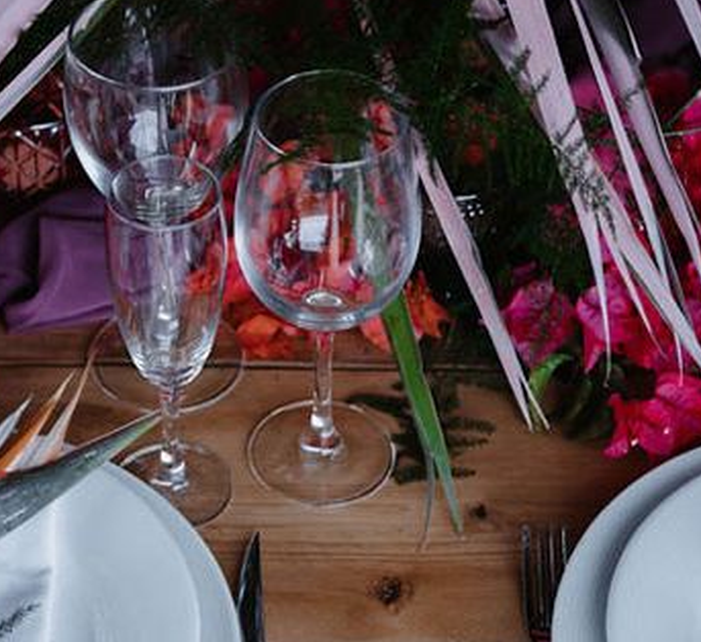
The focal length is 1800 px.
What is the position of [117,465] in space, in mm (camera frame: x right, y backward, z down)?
(-126, -976, 78)

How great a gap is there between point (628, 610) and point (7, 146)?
0.50 m

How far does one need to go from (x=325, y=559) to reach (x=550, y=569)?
0.39 feet

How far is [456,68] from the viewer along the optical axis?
0.97 meters

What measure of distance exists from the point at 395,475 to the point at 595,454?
115 mm

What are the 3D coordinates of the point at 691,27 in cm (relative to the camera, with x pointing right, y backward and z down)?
(18, -93, -15)

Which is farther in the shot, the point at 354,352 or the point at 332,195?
the point at 354,352

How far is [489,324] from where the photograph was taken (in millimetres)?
949

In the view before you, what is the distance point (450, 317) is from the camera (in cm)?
106

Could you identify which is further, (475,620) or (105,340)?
(105,340)

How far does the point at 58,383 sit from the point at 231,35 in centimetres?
24

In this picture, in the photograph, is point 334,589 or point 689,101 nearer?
point 334,589

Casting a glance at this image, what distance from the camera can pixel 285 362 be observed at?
3.55ft

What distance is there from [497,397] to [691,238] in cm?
17

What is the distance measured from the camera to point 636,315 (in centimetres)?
103

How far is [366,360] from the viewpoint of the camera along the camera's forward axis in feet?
3.55

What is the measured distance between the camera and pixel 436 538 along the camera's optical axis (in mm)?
972

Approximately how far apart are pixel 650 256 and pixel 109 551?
333mm

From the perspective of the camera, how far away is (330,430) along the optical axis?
1.02 m

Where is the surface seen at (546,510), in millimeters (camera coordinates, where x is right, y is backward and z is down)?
(108, -984, 104)

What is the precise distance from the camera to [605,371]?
1.01 m
